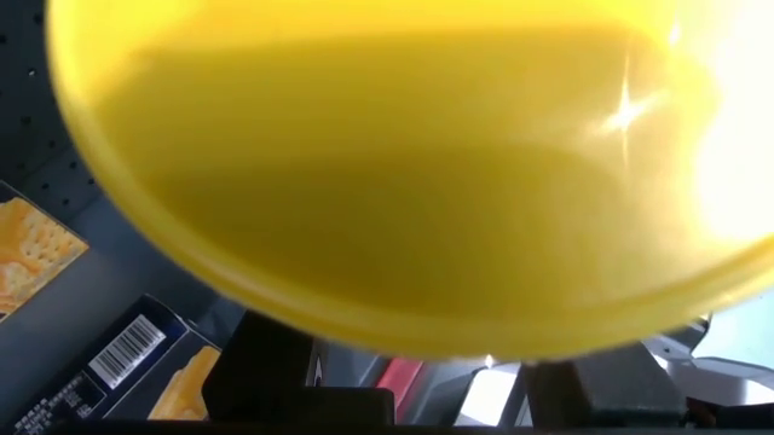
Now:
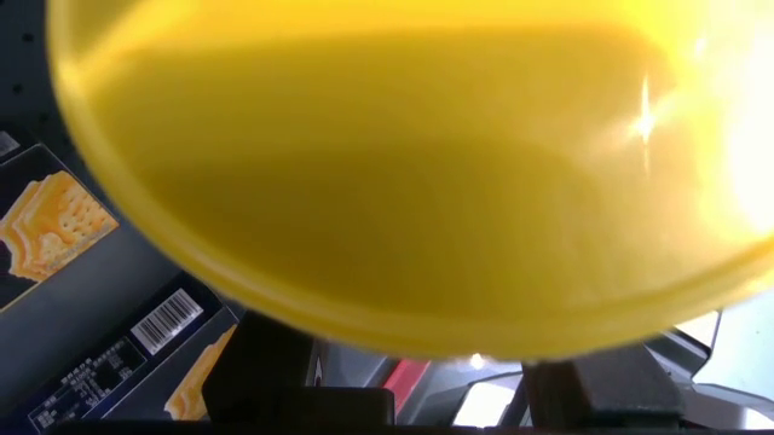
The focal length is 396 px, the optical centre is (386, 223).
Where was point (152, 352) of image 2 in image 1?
[112, 385]
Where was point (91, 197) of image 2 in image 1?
[53, 222]
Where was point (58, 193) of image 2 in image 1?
[15, 221]
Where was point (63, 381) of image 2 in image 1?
[17, 425]
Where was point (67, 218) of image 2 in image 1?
[29, 246]
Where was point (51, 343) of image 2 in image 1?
[23, 377]
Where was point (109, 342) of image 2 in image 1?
[65, 379]
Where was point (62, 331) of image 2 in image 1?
[34, 363]
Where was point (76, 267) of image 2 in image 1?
[46, 295]
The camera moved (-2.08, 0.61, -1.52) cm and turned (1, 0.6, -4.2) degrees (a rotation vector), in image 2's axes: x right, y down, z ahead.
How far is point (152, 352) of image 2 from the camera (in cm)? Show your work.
Same point in image 1: (112, 385)
Lens distortion: small
With the camera's turn undone = (112, 385) rotated by (-1, -0.6, 4.2) degrees = (92, 373)
Disparity in x = 92 − 152 = -60 px
Pixels from centre = 92 − 386 = -294 px
Depth = (focal length × move right − pixels from centre × move ahead) ÷ disparity = (396 × (-2.08) − (-294) × (-1.52)) ÷ (-60) = (-823.68 − 446.88) ÷ (-60) = -1270.56 ÷ (-60) = 21.2 cm
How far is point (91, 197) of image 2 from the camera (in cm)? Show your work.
Same point in image 1: (53, 222)
Lens distortion: small
With the camera's turn undone = (53, 222) rotated by (-1, -0.6, 4.2) degrees = (47, 204)
Disparity in x = 47 − 91 = -44 px
Pixels from centre = 47 − 386 = -339 px
Depth = (focal length × move right − pixels from centre × move ahead) ÷ disparity = (396 × (-2.08) − (-339) × (-1.52)) ÷ (-44) = (-823.68 − 515.28) ÷ (-44) = -1338.96 ÷ (-44) = 30.4 cm
